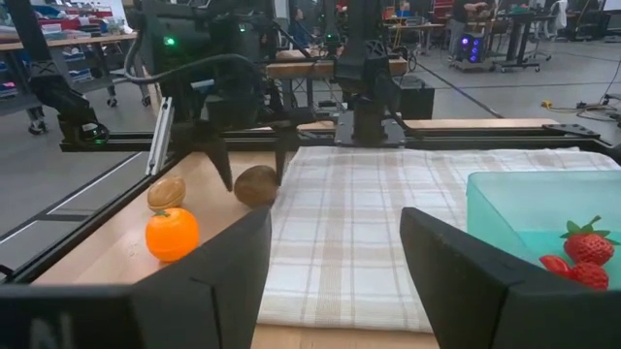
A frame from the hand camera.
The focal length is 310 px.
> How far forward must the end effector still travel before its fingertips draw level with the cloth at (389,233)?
8.2 in or so.
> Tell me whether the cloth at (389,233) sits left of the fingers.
no
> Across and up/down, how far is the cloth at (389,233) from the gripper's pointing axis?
It's 3.1 in right and 5.1 in down in the gripper's frame.
